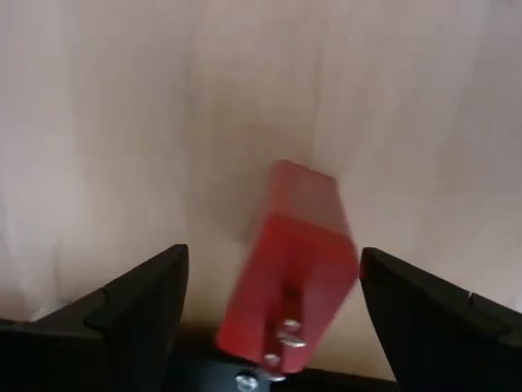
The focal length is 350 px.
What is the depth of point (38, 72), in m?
0.134
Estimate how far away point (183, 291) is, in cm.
9.9
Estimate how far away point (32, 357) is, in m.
0.040
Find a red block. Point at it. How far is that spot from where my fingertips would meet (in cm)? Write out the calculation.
Where the fingertips would meet: at (273, 261), depth ≈ 11.0 cm
Red block: at (290, 267), depth ≈ 9.3 cm
Ahead = object depth - fingertip depth = 9.3 - 11.0 = -1.7 cm
Right of the fingertips ≈ 0.3 cm
Down from the fingertips ≈ -0.1 cm
Total distance = sqrt(ahead^2 + right^2 + down^2) = sqrt((-1.7)^2 + 0.3^2 + (-0.1)^2) = 1.7 cm
